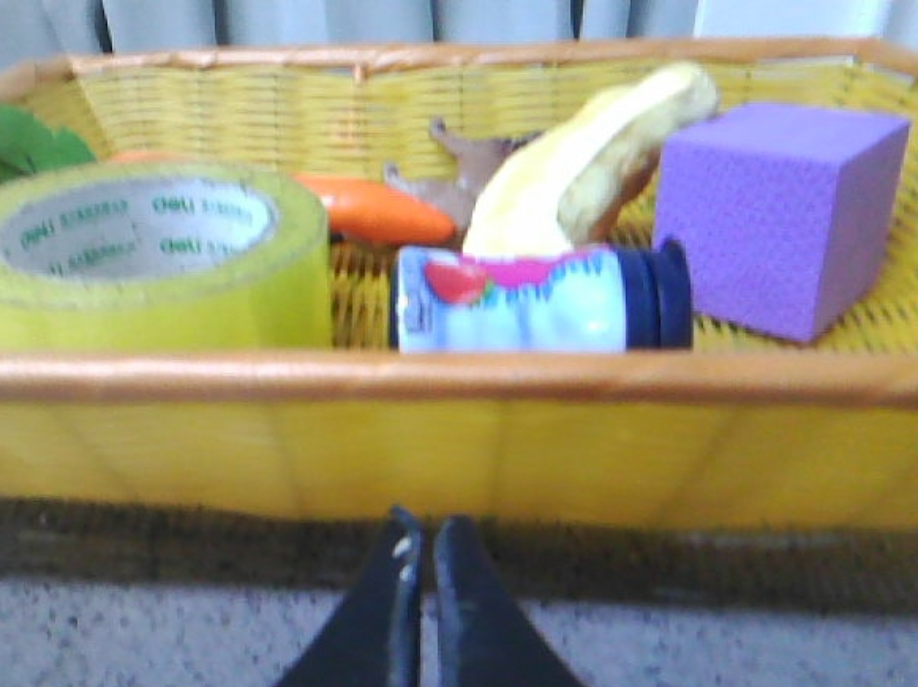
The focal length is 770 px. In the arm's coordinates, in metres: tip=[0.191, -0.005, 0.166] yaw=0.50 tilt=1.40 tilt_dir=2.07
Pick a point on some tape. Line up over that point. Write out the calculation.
Tape: pixel (130, 261)
Going straight down, the gripper lands: below the image
Offset right in the image ~ -0.101 m
Offset up in the image ~ 0.175 m
Image right, in the arm's axes = (cos(yaw), sin(yaw)) = (cos(0.50), sin(0.50)) = (0.878, 0.479)
Image up, in the arm's axes = (-sin(yaw), cos(yaw)) = (-0.479, 0.878)
Move = offset right * image right + offset up * image up = -0.101 * (0.878, 0.479) + 0.175 * (-0.479, 0.878) = (-0.173, 0.105) m
New position = tip + move = (0.191, -0.005) + (-0.173, 0.105) = (0.018, 0.100) m
Distance to move = sqrt((-0.173)**2 + 0.105**2) = 0.202 m
Lined up before moving (within 0.02 m)? 0.202 >= 0.02, so no
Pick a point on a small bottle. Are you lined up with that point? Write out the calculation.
Small bottle: pixel (539, 302)
Going straight down, the gripper lands: below the image
Offset right in the image ~ 0.034 m
Offset up in the image ~ 0.101 m
Image right, in the arm's axes = (cos(yaw), sin(yaw)) = (cos(0.50), sin(0.50)) = (0.878, 0.479)
Image up, in the arm's axes = (-sin(yaw), cos(yaw)) = (-0.479, 0.878)
Move = offset right * image right + offset up * image up = 0.034 * (0.878, 0.479) + 0.101 * (-0.479, 0.878) = (-0.019, 0.105) m
New position = tip + move = (0.191, -0.005) + (-0.019, 0.105) = (0.172, 0.100) m
Distance to move = sqrt((-0.019)**2 + 0.105**2) = 0.107 m
Lined up (within 0.02 m)? 0.107 >= 0.02, so no
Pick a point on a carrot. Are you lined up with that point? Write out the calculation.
Carrot: pixel (373, 210)
Going straight down, the gripper lands: below the image
Offset right in the image ~ -0.015 m
Offset up in the image ~ 0.213 m
Image right, in the arm's axes = (cos(yaw), sin(yaw)) = (cos(0.50), sin(0.50)) = (0.878, 0.479)
Image up, in the arm's axes = (-sin(yaw), cos(yaw)) = (-0.479, 0.878)
Move = offset right * image right + offset up * image up = -0.015 * (0.878, 0.479) + 0.213 * (-0.479, 0.878) = (-0.115, 0.180) m
New position = tip + move = (0.191, -0.005) + (-0.115, 0.180) = (0.076, 0.175) m
Distance to move = sqrt((-0.115)**2 + 0.180**2) = 0.214 m
Lined up (within 0.02 m)? 0.214 >= 0.02, so no
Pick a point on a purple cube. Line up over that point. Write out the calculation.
Purple cube: pixel (776, 213)
Going straight down, the gripper lands: below the image
Offset right in the image ~ 0.118 m
Offset up in the image ~ 0.153 m
Image right, in the arm's axes = (cos(yaw), sin(yaw)) = (cos(0.50), sin(0.50)) = (0.878, 0.479)
Image up, in the arm's axes = (-sin(yaw), cos(yaw)) = (-0.479, 0.878)
Move = offset right * image right + offset up * image up = 0.118 * (0.878, 0.479) + 0.153 * (-0.479, 0.878) = (0.030, 0.191) m
New position = tip + move = (0.191, -0.005) + (0.030, 0.191) = (0.221, 0.186) m
Distance to move = sqrt(0.030**2 + 0.191**2) = 0.193 m
Lined up before moving (within 0.02 m)? 0.193 >= 0.02, so no
